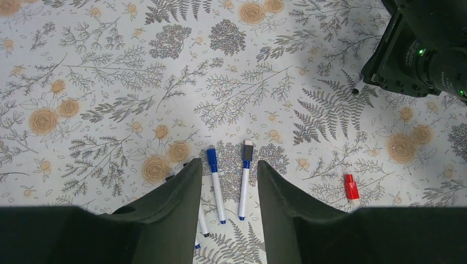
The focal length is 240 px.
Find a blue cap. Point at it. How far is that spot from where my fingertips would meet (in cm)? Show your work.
Where the fingertips would meet: pixel (231, 164), depth ≈ 14.9 cm
Blue cap: pixel (211, 151), depth ≈ 33.2 cm
Forward = object depth - fingertip depth = 33.2 - 14.9 = 18.3 cm
Right of the fingertips ≈ -3.0 cm
Down from the fingertips ≈ 0.5 cm
Straight-line distance = √(forward² + right² + down²) = √(18.3² + (-3.0)² + 0.5²) = 18.6 cm
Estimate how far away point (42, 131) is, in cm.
34.1
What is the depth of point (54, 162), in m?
0.335
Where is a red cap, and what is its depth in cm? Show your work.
Position in the image: (351, 184)
Opposite edges: (348, 174), (353, 199)
Size in pixels = √((353 - 348)² + (199 - 174)²) = 25 px
Physical size ≈ 3.4 cm
Depth = focal length · physical size / size in pixels = 240 · 3.4 / 25 = 32.6 cm
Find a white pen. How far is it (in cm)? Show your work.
Position in the image: (248, 143)
Opposite edges: (242, 220), (249, 140)
Size in pixels = √((249 - 242)² + (220 - 140)²) = 80 px
Physical size ≈ 11.1 cm
Depth = focal length · physical size / size in pixels = 240 · 11.1 / 80 = 33.3 cm
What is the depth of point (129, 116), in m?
0.349
